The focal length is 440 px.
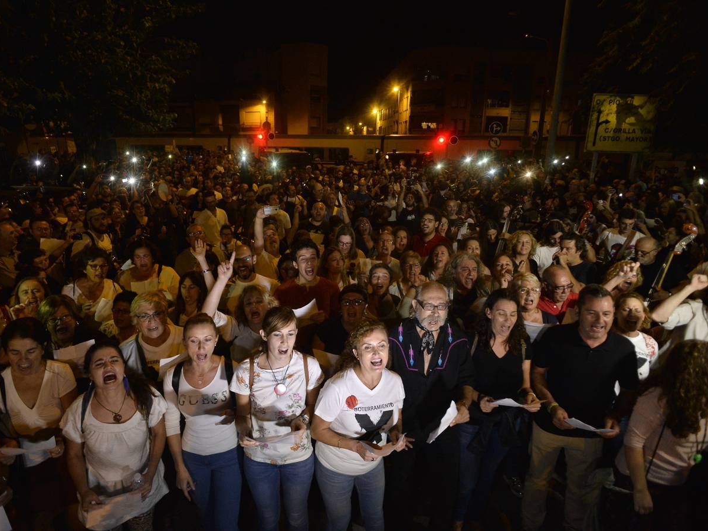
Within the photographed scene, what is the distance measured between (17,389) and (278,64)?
5860 centimetres

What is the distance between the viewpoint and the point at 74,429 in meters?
2.63

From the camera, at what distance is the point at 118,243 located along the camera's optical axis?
709cm

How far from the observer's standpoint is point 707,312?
371 cm

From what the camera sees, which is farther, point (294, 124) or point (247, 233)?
point (294, 124)

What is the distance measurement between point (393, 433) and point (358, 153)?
36.7 m

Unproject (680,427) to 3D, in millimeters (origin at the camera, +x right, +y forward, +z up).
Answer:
(1897, 2622, -941)

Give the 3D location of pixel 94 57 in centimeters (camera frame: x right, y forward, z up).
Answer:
(-924, 1538, 741)

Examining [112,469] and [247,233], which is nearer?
[112,469]

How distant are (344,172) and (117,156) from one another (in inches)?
877

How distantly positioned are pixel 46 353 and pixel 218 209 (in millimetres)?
5262

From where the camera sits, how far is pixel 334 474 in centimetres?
284

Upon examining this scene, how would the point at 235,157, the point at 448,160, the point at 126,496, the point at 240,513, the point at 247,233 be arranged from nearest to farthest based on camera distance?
the point at 126,496 < the point at 240,513 < the point at 247,233 < the point at 448,160 < the point at 235,157

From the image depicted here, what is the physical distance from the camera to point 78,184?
15941mm

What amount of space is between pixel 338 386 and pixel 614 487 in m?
1.96

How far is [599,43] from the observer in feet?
51.0

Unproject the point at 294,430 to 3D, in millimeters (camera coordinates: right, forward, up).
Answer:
(-380, 2770, -1042)

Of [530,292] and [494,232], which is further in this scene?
[494,232]

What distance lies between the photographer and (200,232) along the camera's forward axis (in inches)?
198

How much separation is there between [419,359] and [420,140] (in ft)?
114

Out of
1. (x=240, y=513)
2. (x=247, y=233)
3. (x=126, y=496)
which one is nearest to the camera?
(x=126, y=496)

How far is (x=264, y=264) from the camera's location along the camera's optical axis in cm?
545

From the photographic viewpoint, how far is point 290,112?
5355cm
